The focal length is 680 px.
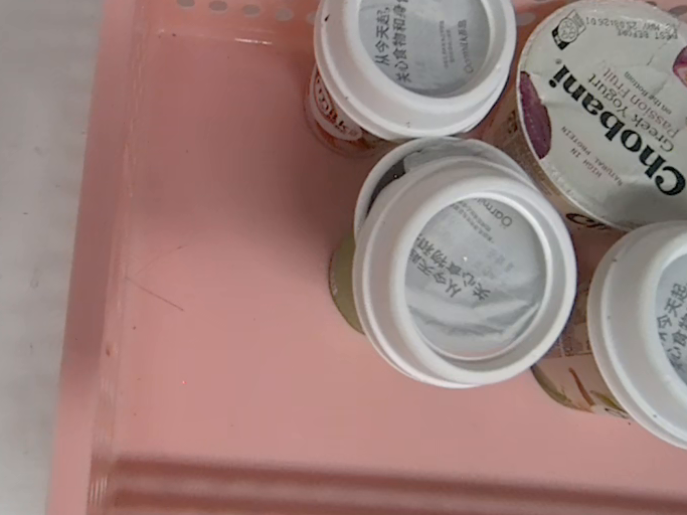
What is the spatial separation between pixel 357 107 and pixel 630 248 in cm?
10.1

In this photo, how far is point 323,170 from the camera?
1.021ft

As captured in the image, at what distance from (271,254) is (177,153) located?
59mm

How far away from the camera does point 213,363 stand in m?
0.277

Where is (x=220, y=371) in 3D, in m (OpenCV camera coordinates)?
(-0.052, 0.044, 0.277)

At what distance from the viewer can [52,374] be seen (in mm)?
258

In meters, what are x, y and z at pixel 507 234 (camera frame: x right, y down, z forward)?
(0.049, -0.007, 0.235)

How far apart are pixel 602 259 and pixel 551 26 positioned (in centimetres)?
8.9

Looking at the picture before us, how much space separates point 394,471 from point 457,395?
1.60 inches

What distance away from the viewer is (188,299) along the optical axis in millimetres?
279

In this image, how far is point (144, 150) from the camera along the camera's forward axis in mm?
287

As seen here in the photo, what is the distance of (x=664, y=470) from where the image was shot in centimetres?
32.8

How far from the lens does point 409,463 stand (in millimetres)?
295

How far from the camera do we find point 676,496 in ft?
1.074

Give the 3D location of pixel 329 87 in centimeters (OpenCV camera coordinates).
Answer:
(-0.7, -5.8, 24.9)

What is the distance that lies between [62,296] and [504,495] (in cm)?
19.7

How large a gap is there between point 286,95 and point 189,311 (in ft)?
0.346

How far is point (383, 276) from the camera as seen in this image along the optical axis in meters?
0.220
